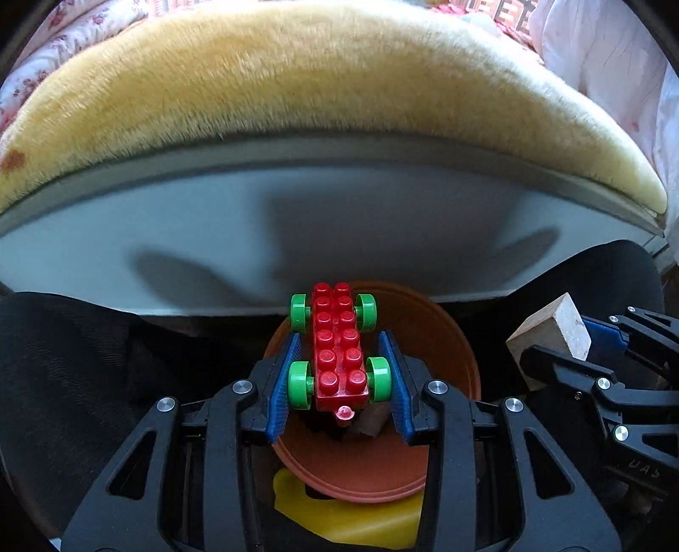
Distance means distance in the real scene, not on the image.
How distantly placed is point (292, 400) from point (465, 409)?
0.058 m

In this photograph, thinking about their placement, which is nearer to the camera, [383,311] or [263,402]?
[263,402]

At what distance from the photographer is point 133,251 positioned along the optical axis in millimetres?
221

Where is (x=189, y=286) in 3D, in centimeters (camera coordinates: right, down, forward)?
(-20.8, 1.4, 31.4)

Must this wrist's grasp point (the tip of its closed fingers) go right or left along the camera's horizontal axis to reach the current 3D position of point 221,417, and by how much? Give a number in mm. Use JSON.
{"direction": "left", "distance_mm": 34}

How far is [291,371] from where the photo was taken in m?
0.088

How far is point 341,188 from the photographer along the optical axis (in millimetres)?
188

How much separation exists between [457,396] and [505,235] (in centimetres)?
27.1

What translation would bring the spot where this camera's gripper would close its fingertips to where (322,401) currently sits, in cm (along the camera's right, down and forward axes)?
(-0.6, 0.9, -4.7)

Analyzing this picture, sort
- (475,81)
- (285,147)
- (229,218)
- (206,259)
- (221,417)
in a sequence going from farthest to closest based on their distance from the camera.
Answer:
(206,259) > (229,218) > (285,147) > (475,81) > (221,417)

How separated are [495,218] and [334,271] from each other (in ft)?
0.644

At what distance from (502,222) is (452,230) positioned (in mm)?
61

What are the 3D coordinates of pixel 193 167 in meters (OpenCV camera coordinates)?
(-0.100, -0.073, 0.146)

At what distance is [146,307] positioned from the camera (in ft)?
1.206

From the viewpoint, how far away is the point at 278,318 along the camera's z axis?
1.457 ft

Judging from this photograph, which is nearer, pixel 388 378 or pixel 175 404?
pixel 175 404

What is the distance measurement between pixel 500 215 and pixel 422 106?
186 mm

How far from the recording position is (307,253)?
0.895ft

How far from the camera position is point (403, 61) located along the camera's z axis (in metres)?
0.079

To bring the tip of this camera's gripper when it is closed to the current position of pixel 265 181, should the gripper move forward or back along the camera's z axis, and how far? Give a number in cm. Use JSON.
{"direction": "forward", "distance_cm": 4.1}

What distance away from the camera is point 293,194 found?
0.190m

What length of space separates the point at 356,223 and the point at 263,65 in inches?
6.66

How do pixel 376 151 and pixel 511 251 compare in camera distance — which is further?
pixel 511 251

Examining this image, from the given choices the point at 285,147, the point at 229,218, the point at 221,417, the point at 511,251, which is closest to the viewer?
the point at 221,417

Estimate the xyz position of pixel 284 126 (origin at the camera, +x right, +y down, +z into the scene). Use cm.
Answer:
(-2.5, -6.6, 10.1)

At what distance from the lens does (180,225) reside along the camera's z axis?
201mm

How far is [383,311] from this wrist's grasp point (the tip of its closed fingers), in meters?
0.193
